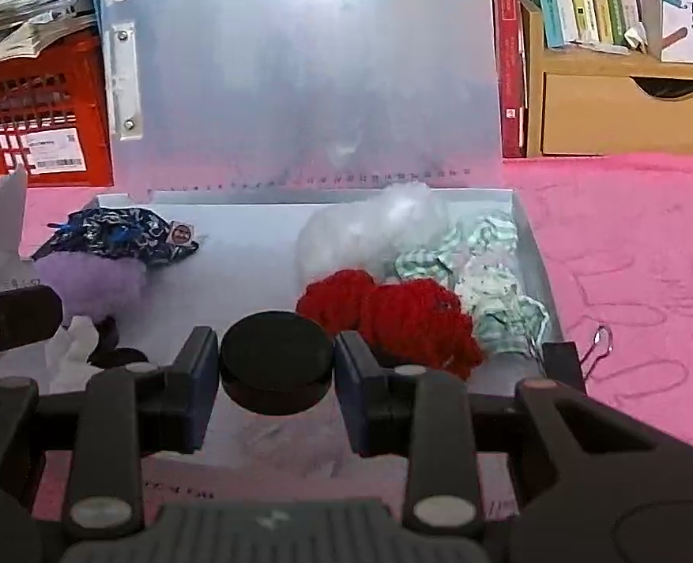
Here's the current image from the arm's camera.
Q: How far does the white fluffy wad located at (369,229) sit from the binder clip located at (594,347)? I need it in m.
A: 0.136 m.
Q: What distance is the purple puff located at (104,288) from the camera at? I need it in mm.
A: 290 mm.
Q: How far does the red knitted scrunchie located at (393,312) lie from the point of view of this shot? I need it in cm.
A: 25.4 cm.
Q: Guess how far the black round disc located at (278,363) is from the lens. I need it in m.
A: 0.125 m.
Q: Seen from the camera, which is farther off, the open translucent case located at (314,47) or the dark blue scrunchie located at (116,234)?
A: The open translucent case.
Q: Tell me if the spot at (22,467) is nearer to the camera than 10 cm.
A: Yes.
